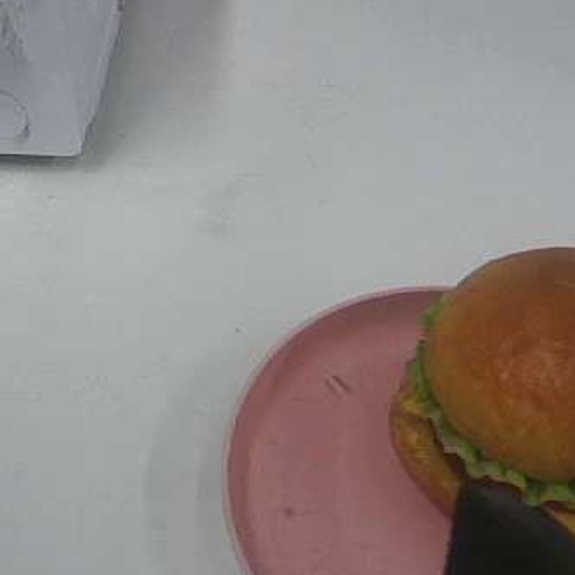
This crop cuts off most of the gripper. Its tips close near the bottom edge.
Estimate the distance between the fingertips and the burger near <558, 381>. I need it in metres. The fingertips are 0.229 meters from the burger near <558, 381>.
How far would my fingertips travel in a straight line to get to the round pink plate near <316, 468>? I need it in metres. Roughly 0.287 meters.
